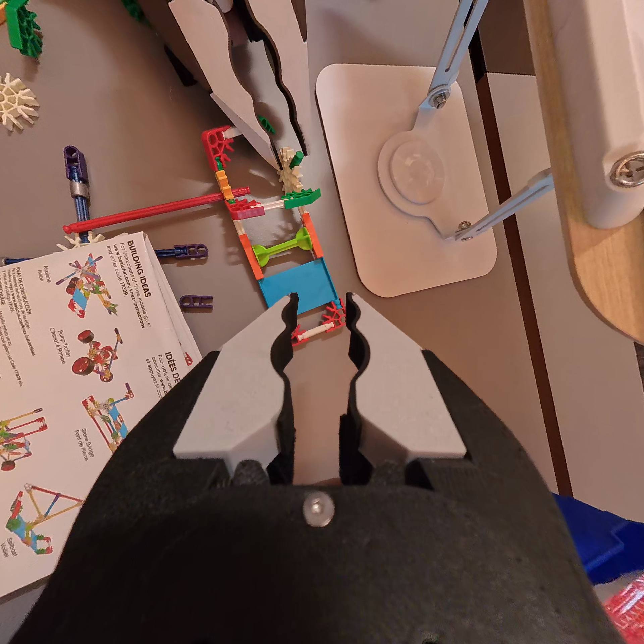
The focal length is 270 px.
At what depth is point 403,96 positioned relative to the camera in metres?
0.275

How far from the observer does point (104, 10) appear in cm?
20.9

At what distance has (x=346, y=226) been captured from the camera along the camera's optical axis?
0.255 metres

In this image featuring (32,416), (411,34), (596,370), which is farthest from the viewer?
(596,370)

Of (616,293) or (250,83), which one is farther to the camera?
(250,83)

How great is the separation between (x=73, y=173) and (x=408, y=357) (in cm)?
25.5

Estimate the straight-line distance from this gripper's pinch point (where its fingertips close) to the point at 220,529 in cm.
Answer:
11.9

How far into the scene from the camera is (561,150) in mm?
117

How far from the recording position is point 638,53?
89 millimetres

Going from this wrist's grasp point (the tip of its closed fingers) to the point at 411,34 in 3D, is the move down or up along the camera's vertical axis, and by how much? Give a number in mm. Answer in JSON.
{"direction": "up", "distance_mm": 289}

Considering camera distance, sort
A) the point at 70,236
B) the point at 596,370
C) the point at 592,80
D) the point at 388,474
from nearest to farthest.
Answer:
the point at 388,474 < the point at 592,80 < the point at 70,236 < the point at 596,370

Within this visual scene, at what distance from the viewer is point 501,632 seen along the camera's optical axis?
3.7 centimetres

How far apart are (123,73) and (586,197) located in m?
0.315

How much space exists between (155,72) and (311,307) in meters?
0.226

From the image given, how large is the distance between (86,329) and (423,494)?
0.212m

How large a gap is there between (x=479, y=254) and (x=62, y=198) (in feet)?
1.214

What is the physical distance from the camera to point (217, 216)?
22.5 cm

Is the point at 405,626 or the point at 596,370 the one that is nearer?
the point at 405,626

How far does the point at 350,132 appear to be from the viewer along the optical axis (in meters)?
0.258

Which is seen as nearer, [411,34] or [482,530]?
[482,530]

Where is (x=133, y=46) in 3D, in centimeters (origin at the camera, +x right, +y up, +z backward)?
(-14.8, 21.7, -21.3)

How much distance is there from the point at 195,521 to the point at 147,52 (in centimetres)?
32.4

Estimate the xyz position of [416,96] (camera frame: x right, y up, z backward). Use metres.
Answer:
(0.098, 0.233, -0.280)

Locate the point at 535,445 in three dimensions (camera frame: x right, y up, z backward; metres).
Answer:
(0.238, -0.138, -0.302)

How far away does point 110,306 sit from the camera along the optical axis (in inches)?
7.01

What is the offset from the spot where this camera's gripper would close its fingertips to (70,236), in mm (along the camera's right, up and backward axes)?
(-183, 47, -44)

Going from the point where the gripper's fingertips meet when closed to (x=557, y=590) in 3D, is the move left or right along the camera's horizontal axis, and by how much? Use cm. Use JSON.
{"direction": "right", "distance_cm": 3.7}
